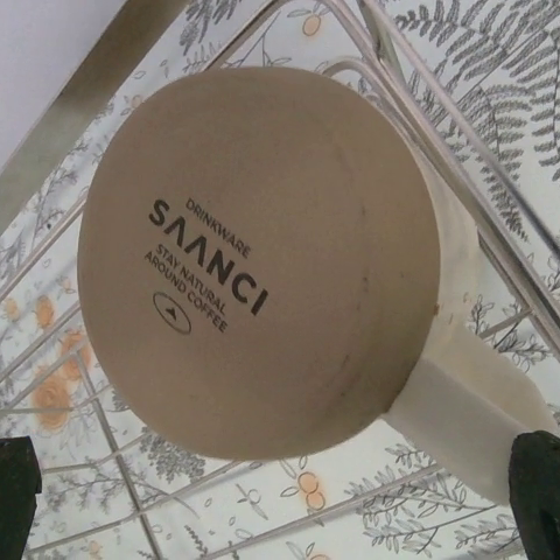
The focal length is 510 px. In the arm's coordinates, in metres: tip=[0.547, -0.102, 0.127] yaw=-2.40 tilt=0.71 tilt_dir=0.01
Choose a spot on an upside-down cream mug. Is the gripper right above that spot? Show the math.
Upside-down cream mug: pixel (254, 257)
Spot straight below the gripper: (296, 446)
Error right in the image ≈ -0.007 m
Error up in the image ≈ 0.039 m
Image right, in the arm's axes = (cos(yaw), sin(yaw)) = (cos(-2.40), sin(-2.40)) = (-0.737, -0.675)
Image up, in the arm's axes = (-sin(yaw), cos(yaw)) = (0.675, -0.737)
Move = error right * image right + error up * image up = -0.007 * (-0.737, -0.675) + 0.039 * (0.675, -0.737) = (0.031, -0.024) m
Goal = tip + move = (0.547, -0.102) + (0.031, -0.024) = (0.578, -0.126) m
Distance to move = sqrt(0.031^2 + (-0.024)^2) = 0.039 m
Lined up (within 0.02 m)? 0.039 >= 0.02, so no
